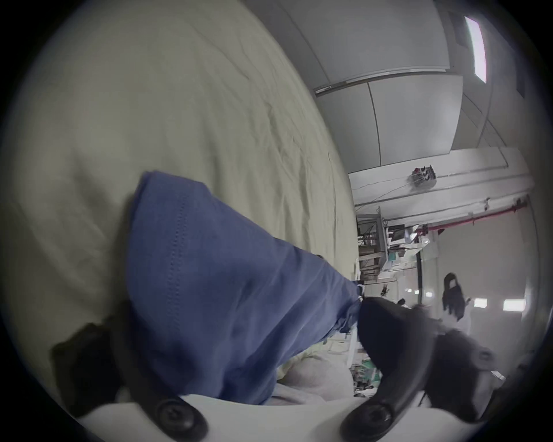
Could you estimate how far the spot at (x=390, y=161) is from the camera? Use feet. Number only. 5.4
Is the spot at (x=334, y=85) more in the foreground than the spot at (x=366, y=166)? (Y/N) Y
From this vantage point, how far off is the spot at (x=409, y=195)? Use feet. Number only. 6.6
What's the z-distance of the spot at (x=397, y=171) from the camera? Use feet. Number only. 6.8
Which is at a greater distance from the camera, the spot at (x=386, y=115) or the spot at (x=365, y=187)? spot at (x=365, y=187)
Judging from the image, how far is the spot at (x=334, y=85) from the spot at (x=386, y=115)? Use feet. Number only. 1.9
